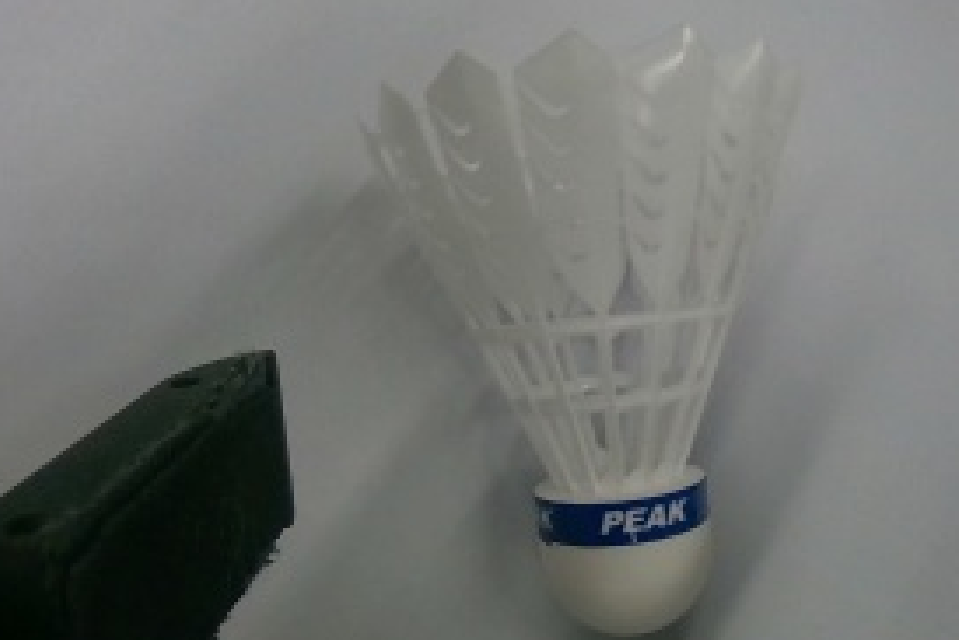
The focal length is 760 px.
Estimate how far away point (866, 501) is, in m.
0.141
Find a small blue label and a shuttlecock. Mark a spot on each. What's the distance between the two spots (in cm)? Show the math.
Small blue label: pixel (638, 519), depth ≈ 10.4 cm
Shuttlecock: pixel (582, 183), depth ≈ 9.2 cm
Difference across the image ≈ 4.4 cm
Depth difference = 10.4 - 9.2 = 1.2 cm
Distance = sqrt(difference across the image^2 + depth difference^2) = sqrt(4.4^2 + 1.2^2) = 4.6 cm
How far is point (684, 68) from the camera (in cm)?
9.0
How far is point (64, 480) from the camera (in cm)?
6.0
